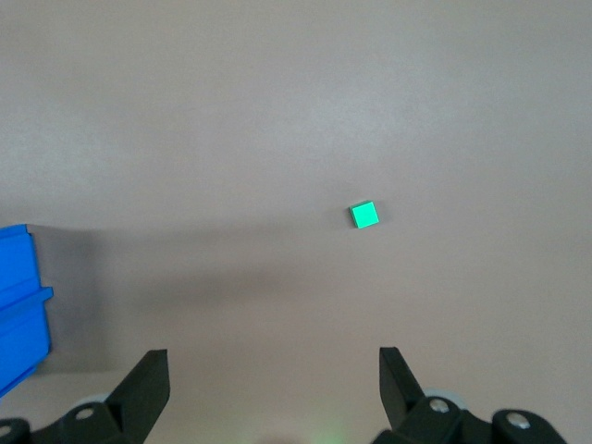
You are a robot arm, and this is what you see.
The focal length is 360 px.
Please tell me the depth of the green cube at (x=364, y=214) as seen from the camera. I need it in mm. About 584 millimetres.
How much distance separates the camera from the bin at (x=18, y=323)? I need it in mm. About 566 millimetres.
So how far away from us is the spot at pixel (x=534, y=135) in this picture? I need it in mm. About 597 millimetres.
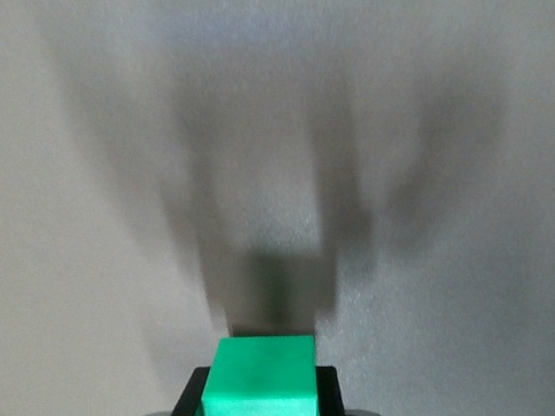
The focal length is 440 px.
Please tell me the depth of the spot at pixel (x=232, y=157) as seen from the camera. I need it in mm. About 151 millimetres.
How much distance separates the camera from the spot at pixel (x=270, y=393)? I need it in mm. About 122 millimetres.
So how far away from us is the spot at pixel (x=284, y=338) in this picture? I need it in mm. About 151 millimetres.
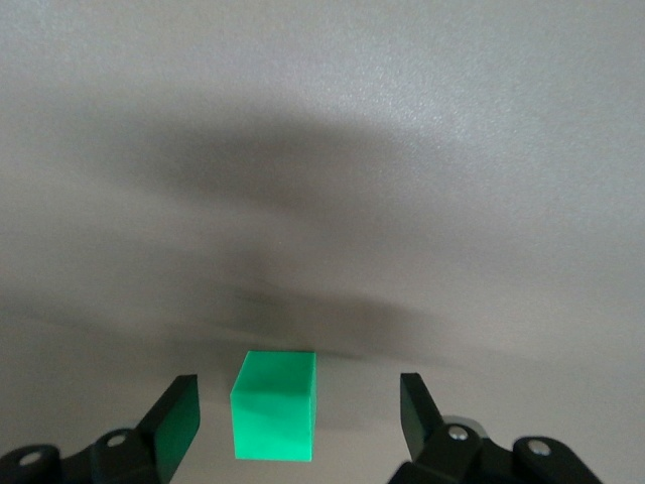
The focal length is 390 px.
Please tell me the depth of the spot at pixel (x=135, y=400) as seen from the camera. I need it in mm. About 212 millimetres.
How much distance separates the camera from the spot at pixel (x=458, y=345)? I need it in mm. About 195 millimetres.
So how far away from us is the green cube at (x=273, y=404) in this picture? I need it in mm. About 165 millimetres.
